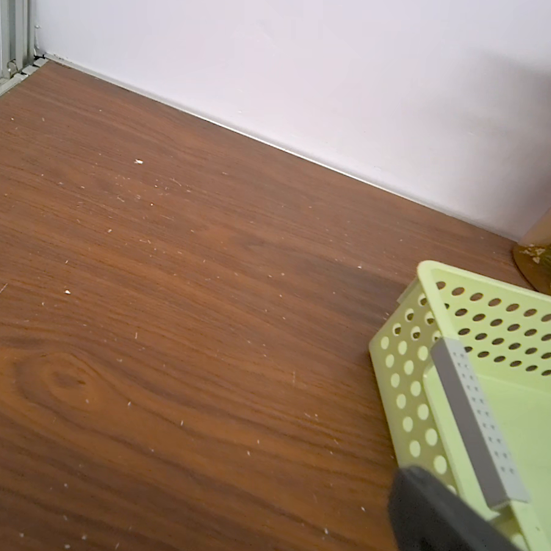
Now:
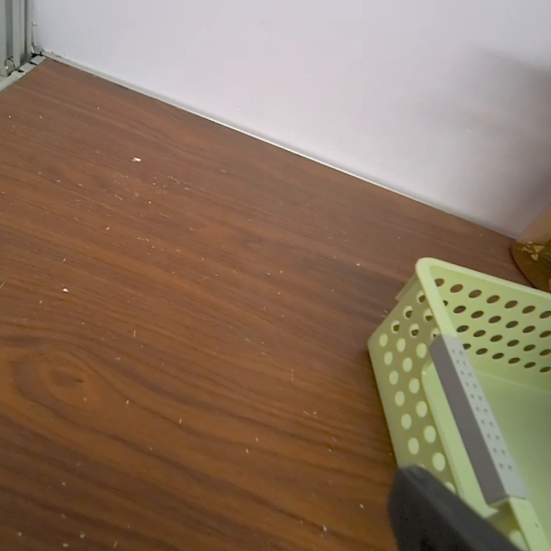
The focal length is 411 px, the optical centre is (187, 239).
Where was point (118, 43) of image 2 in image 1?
[120, 46]
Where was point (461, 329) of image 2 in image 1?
[463, 332]
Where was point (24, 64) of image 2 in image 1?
[26, 66]
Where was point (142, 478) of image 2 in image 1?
[144, 480]
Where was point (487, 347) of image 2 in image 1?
[489, 350]
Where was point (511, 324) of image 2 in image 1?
[512, 327]
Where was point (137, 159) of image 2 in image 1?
[139, 161]
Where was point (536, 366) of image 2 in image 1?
[538, 369]
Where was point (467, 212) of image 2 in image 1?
[468, 215]
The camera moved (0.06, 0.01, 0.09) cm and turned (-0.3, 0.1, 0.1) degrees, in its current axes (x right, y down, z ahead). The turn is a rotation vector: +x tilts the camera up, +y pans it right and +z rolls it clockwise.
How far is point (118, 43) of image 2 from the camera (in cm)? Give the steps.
Match in image 1: (120, 46)
Lens distortion: small, but non-square pixels can throw off triangulation
Depth ≈ 52.6 cm
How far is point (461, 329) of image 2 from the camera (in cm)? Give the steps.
Match in image 1: (463, 332)
Lens distortion: small, but non-square pixels can throw off triangulation
Depth ≈ 31.9 cm
